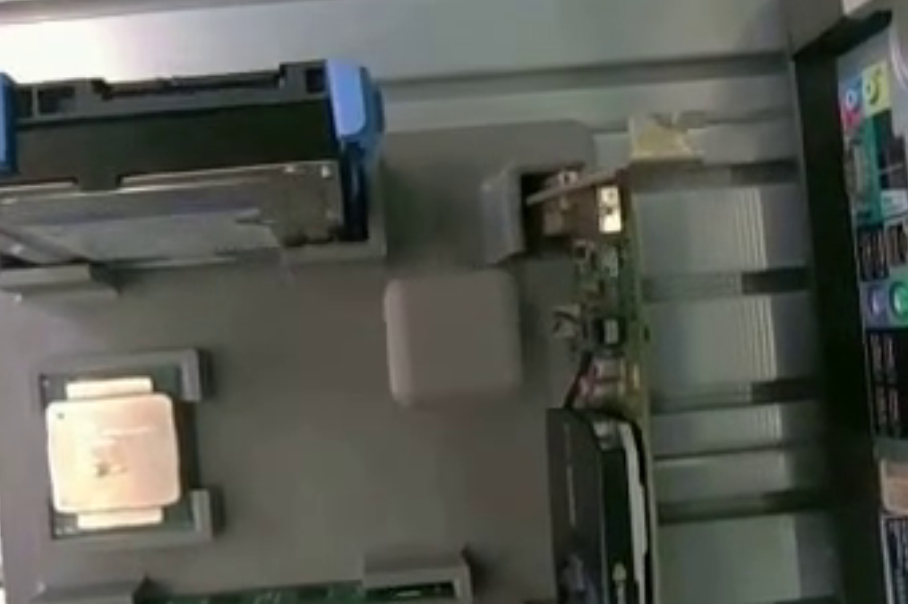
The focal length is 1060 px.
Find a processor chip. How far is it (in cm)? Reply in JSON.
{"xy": [108, 444], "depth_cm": 35.2}
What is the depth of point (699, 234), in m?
0.382
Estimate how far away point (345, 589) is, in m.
0.358
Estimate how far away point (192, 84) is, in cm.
22.3
